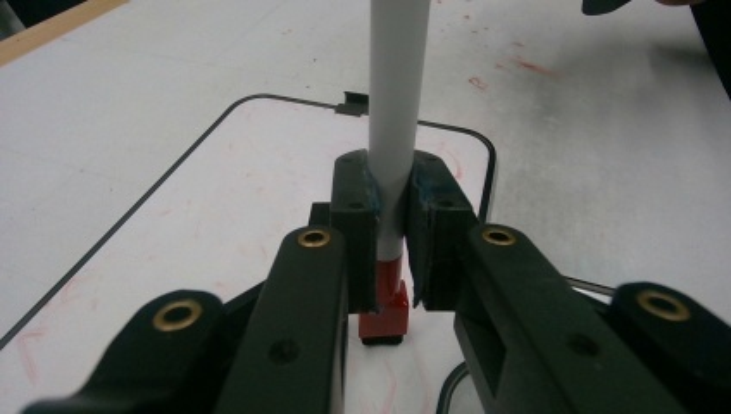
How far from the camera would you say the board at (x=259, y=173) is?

About 7.6 inches.

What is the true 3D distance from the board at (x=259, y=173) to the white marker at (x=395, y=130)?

About 5.0 inches.

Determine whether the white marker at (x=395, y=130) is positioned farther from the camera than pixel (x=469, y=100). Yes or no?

No.

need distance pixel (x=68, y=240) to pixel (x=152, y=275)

About 2.1 inches.

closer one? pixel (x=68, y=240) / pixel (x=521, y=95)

Pixel (x=68, y=240).

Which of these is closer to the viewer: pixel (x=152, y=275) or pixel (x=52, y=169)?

Pixel (x=152, y=275).

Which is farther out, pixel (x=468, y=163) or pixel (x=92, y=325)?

Pixel (x=468, y=163).

